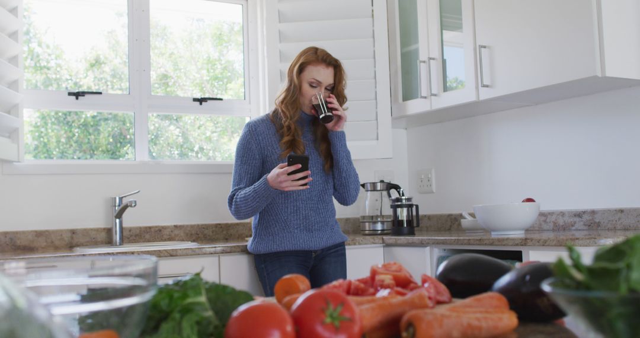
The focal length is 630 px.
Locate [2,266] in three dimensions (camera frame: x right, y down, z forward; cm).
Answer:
(-32, 10, 63)

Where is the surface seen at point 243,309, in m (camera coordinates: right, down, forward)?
(-0.07, 0.14, 0.61)

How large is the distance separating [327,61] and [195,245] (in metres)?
0.95

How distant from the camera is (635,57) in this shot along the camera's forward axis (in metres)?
2.25

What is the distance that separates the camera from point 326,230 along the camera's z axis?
2.39 metres

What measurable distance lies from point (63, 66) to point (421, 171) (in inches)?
75.3

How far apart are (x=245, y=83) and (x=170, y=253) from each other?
1.26 m

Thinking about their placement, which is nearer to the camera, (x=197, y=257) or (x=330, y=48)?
(x=197, y=257)

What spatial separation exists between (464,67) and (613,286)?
2296 mm

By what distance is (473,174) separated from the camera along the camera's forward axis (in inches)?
124

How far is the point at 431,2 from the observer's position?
114 inches

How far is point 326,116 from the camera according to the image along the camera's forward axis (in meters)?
2.34

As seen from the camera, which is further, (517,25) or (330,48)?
(330,48)

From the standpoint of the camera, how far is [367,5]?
3.09m

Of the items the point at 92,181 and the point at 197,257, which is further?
the point at 92,181

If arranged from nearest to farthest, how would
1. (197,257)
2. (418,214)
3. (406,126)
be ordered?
1. (197,257)
2. (418,214)
3. (406,126)

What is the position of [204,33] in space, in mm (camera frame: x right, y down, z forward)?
(-611, -718, 3324)

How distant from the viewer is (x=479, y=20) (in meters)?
2.62

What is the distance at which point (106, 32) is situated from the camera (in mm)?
3117

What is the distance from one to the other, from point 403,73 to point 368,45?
22 cm

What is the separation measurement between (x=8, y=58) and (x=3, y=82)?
5.2 inches

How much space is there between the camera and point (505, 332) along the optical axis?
70cm

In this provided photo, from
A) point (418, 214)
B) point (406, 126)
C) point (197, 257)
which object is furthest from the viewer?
point (406, 126)
